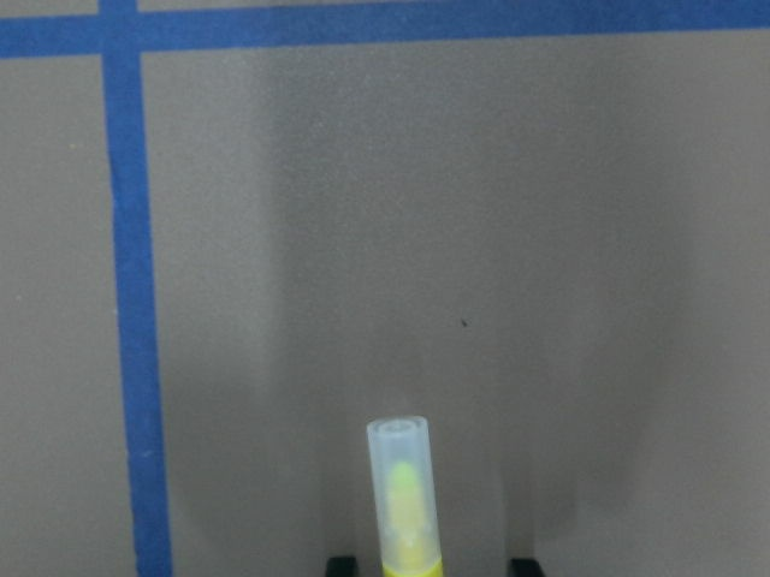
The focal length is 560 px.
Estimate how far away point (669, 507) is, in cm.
15.6
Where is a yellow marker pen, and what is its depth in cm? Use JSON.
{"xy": [400, 445], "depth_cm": 14.5}
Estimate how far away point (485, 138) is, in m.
0.15
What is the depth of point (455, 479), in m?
0.15
